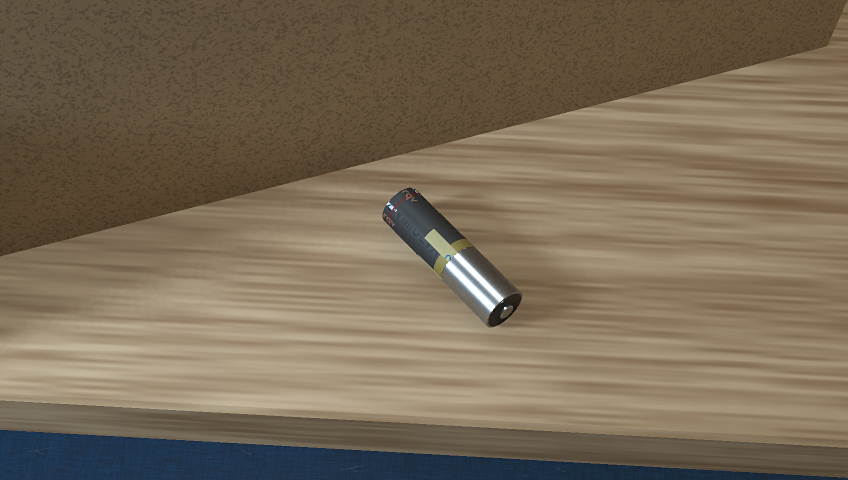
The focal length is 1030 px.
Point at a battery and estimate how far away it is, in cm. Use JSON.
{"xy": [452, 257], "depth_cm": 39.6}
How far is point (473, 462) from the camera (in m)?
1.141
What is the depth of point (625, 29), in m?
0.432
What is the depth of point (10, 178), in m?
0.384
